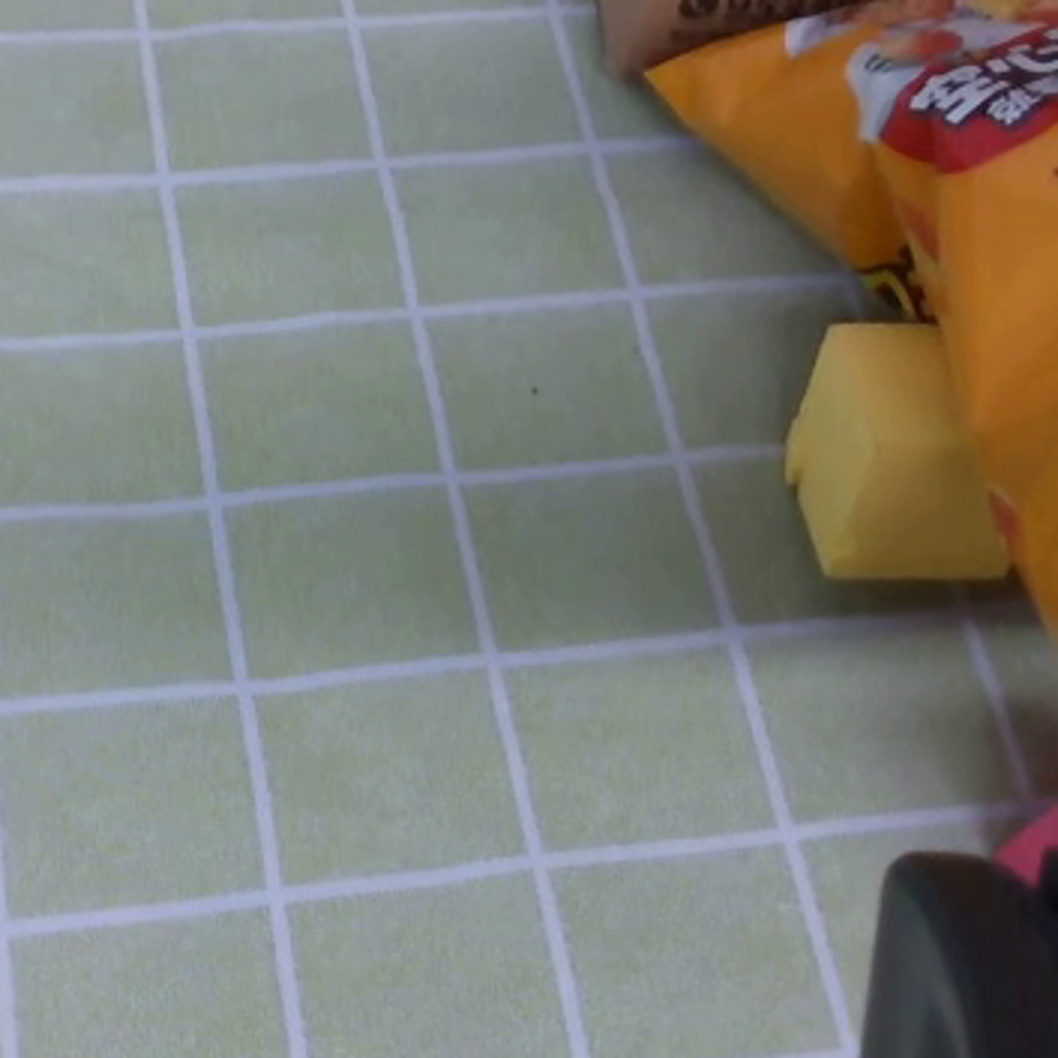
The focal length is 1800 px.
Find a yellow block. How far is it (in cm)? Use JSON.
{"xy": [888, 460], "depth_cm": 33.9}
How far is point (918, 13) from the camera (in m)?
0.35
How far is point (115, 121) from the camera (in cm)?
40.8
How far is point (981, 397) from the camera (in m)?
0.30
